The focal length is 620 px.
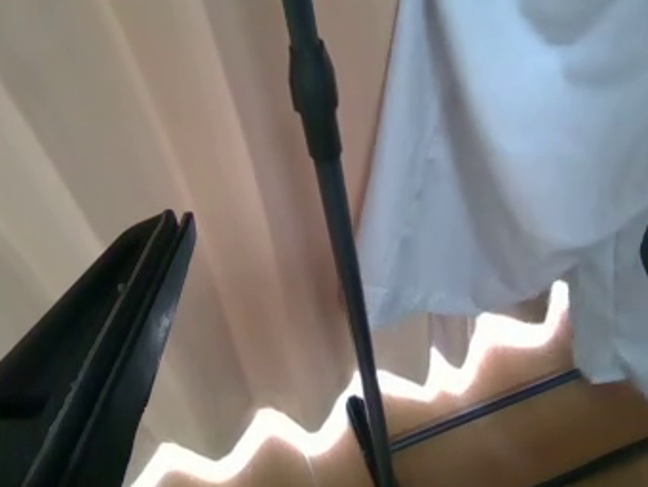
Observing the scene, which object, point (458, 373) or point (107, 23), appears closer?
point (107, 23)

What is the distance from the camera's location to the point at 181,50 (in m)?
0.59

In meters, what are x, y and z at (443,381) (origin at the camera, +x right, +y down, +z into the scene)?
(0.218, 0.252, 1.112)

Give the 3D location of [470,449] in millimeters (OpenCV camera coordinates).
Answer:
(251, 354, 1039)

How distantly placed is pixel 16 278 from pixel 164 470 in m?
0.53

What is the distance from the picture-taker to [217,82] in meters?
0.61

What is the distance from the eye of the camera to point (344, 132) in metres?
0.72

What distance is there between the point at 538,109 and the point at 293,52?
10.65 inches

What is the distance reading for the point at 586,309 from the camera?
74.3cm

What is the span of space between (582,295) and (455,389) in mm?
434

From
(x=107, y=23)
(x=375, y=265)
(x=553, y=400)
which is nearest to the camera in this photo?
(x=107, y=23)

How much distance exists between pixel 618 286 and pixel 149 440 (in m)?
0.82

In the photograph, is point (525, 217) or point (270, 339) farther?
point (270, 339)

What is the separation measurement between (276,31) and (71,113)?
0.21 metres

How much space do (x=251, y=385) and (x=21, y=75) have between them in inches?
27.00

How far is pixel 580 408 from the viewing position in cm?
104.9

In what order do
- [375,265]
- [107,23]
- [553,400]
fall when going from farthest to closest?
[553,400] → [375,265] → [107,23]

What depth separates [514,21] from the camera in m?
0.54

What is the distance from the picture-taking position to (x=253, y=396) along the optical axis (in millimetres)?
1110

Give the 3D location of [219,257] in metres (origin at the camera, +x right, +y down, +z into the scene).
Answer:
(-0.136, 0.019, 0.827)

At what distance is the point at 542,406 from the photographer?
1.06m

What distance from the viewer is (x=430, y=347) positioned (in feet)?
3.48

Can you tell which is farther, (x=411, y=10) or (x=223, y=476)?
(x=223, y=476)
